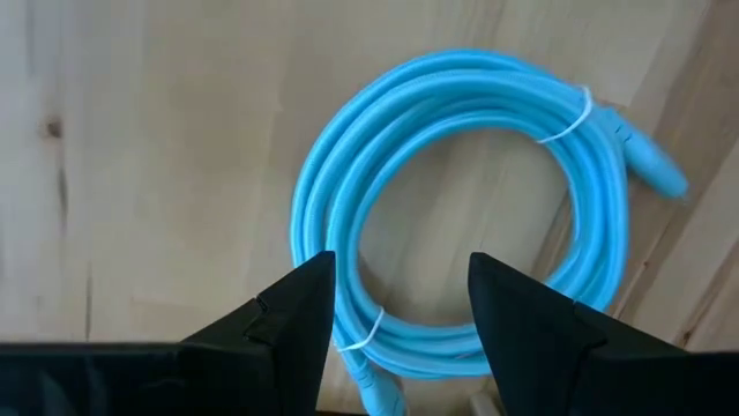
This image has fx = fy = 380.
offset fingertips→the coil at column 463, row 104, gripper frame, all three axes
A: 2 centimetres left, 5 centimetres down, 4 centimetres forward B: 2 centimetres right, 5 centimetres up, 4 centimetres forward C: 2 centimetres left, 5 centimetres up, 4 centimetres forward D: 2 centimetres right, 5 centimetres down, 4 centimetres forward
B
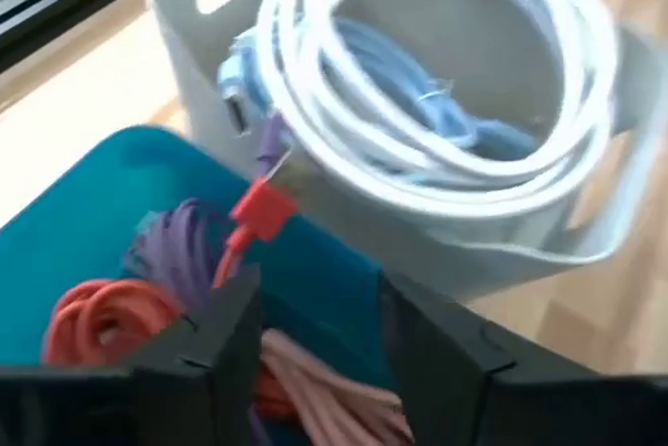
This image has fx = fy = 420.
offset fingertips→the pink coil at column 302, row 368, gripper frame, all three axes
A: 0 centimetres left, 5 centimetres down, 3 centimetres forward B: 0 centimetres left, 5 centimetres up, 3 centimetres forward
A
